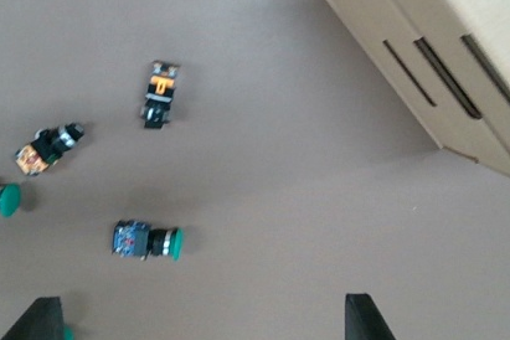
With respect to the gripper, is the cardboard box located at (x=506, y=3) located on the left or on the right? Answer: right
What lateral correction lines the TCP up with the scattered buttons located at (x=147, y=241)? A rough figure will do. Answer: left by 4 in
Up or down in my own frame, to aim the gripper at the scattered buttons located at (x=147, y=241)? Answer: down
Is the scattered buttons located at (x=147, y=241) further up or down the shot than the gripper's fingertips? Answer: up
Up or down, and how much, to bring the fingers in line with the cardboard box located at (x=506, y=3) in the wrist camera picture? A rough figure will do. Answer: up by 5 in
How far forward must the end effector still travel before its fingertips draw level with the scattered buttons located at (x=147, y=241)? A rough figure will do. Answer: 15 in
